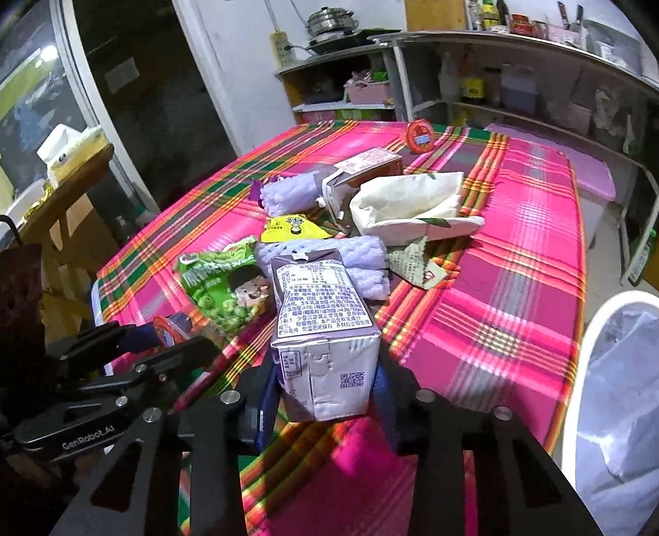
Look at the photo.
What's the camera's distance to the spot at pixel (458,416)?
The spot at pixel (458,416) sits about 6.1 cm away.
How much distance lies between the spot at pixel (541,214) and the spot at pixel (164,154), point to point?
They're about 347.3 cm apart.
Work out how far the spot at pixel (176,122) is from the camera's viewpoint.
Depth: 245.7 cm.
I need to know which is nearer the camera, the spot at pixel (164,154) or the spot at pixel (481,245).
That's the spot at pixel (481,245).
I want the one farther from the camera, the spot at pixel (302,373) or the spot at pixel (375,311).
The spot at pixel (375,311) is deeper.
